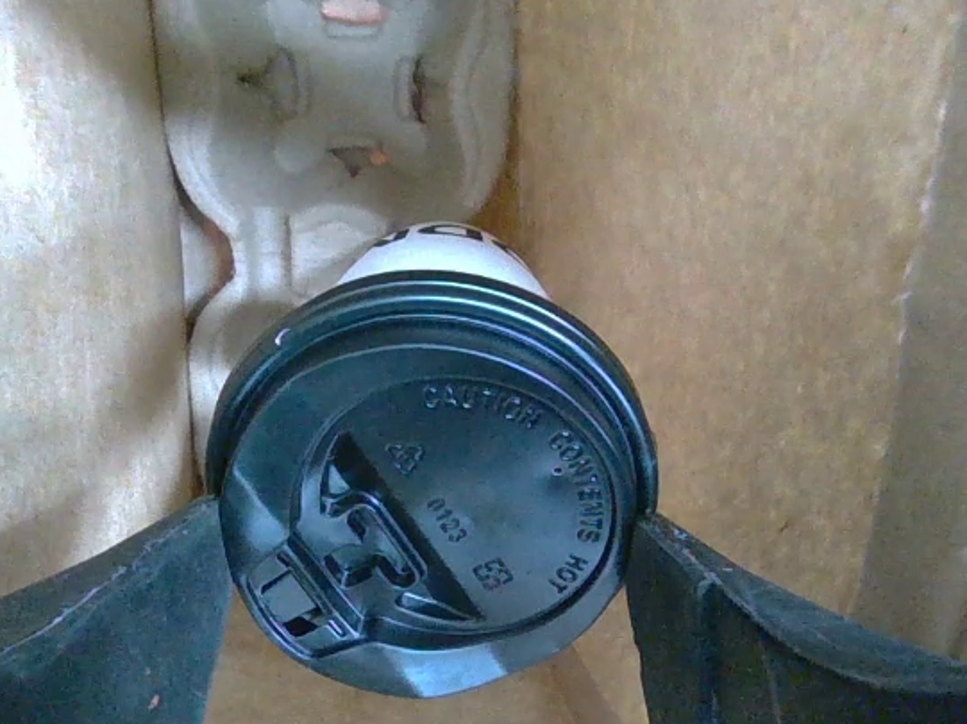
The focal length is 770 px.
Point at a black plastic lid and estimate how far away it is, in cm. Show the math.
Pixel: (431, 474)
Endpoints: (378, 277), (490, 680)
Size in pixels = √((490 - 378)² + (680 - 277)²) = 418 px
Physical size ≈ 7.9 cm
Depth = focal length × physical size / size in pixels = 770 × 7.9 / 418 = 14.6 cm
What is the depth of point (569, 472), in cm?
13.4
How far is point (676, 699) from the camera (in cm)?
10.8
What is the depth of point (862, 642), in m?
0.08
